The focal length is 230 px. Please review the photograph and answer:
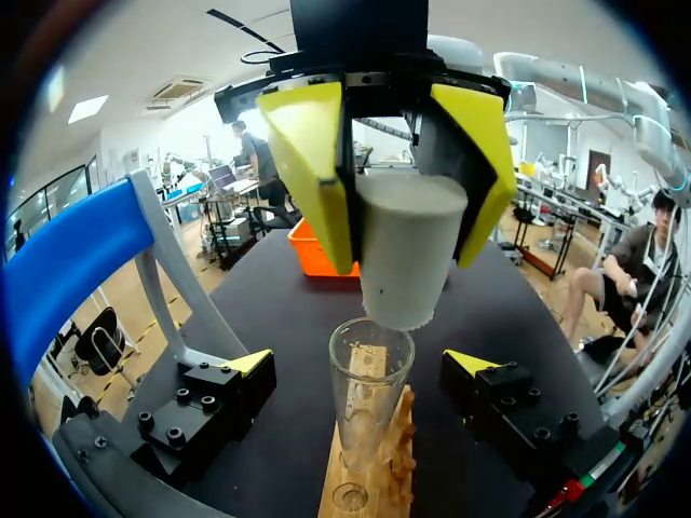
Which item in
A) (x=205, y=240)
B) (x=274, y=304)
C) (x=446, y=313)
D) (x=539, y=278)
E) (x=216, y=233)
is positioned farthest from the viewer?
(x=205, y=240)

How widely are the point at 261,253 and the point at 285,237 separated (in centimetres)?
9.9

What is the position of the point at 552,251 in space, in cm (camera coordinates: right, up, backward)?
(260.0, 24.2, -221.7)

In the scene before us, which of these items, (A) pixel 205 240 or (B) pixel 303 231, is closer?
(B) pixel 303 231

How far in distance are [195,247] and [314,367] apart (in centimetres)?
316.4

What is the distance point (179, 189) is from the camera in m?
2.404

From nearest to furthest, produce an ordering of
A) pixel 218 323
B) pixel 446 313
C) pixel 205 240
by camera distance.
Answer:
pixel 218 323, pixel 446 313, pixel 205 240

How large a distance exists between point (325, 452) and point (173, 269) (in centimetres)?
23.4

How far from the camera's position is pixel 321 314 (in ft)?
1.208

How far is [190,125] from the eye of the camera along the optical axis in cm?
330.8

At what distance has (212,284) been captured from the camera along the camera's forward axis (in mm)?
1801

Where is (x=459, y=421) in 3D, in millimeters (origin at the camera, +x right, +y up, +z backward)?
(117, -173, -200)

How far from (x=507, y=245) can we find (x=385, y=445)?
244.0 cm

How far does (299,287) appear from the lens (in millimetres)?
431

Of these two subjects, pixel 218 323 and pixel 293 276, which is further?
pixel 293 276

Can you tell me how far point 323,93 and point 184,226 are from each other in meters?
4.861

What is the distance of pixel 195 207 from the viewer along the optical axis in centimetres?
383.0

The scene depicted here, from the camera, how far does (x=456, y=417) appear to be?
0.677ft

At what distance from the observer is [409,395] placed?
0.168 metres

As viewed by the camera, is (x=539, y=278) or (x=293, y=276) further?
(x=539, y=278)

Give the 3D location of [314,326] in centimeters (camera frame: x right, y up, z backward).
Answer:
(-6.5, -8.8, -34.6)

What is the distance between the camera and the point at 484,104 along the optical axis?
0.067 meters

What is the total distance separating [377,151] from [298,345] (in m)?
5.016
